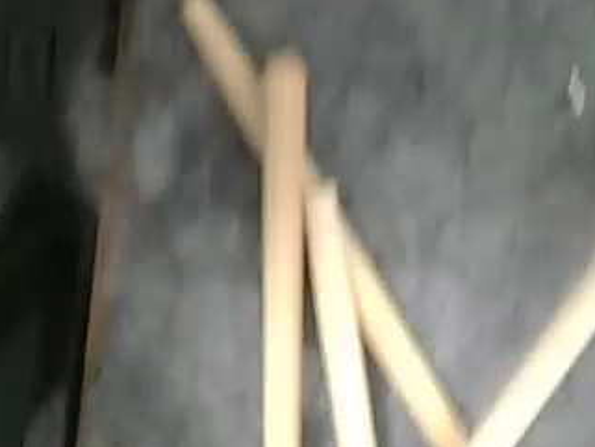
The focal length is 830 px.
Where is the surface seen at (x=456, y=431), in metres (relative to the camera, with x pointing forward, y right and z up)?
(0.142, 0.028, -0.036)

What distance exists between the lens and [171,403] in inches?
5.91

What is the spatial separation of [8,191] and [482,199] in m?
0.072

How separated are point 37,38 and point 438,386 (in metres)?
0.082

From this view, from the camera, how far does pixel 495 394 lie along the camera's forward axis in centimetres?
14.0

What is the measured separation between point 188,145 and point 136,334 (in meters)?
0.038

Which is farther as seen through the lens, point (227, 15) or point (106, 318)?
point (106, 318)

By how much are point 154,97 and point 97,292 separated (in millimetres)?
37

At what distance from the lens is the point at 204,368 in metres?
0.145

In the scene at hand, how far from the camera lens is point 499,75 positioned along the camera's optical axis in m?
0.113

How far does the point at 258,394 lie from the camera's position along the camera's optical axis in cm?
14.6

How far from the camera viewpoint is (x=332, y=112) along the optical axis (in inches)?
4.69

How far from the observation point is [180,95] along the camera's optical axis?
12.2 cm

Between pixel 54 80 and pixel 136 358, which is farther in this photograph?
pixel 136 358

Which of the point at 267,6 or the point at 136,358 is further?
the point at 136,358

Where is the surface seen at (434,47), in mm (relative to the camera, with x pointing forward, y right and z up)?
(112, 18, 23)

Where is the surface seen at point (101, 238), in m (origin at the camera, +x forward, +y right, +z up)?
(0.135, -0.031, -0.002)

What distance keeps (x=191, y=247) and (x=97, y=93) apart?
0.090ft

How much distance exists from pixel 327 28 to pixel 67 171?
0.149 feet

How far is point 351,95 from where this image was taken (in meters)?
0.118

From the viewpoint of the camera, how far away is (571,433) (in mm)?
142
